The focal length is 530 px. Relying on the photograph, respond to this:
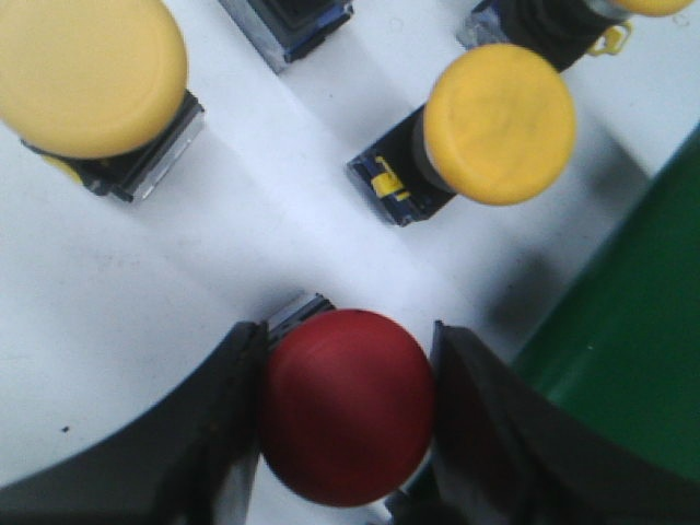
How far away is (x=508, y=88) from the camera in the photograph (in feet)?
0.416

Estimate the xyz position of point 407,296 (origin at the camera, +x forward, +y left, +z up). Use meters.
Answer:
(0.199, -0.021, -0.022)

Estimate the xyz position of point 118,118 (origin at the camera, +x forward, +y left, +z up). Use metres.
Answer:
(0.105, 0.045, 0.023)

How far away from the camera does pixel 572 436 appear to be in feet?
0.256

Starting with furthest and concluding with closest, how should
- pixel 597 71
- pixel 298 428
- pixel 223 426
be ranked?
pixel 597 71 → pixel 298 428 → pixel 223 426

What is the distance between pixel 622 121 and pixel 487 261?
0.085 meters

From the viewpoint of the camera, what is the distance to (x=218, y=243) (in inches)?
7.18

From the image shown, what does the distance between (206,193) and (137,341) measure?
2.11 inches

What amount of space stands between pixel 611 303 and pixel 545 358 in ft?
0.076

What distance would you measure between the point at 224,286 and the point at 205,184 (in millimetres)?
35

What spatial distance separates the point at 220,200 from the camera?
0.183 metres

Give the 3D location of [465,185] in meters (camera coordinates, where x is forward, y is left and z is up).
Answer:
(0.127, -0.027, 0.012)

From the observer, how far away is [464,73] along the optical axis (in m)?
0.125

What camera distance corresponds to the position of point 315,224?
19.1 centimetres

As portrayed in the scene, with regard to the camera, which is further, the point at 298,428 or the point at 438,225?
the point at 438,225

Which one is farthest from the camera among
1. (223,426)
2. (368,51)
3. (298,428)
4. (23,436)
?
(368,51)

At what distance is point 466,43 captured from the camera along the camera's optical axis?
0.203m

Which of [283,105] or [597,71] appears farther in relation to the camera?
[597,71]

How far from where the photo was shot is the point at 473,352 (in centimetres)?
10.7

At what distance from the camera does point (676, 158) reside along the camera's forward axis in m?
0.158

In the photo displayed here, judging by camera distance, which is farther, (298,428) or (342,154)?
(342,154)

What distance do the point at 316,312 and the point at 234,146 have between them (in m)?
0.065

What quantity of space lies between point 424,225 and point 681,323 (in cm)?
8.7
